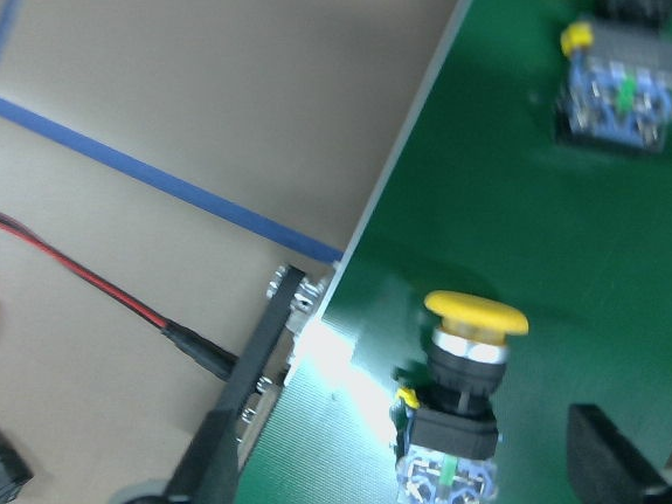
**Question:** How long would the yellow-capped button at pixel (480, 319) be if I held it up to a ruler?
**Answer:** 4.1 cm

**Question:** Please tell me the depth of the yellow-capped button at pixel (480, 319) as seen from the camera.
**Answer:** 20.6 cm

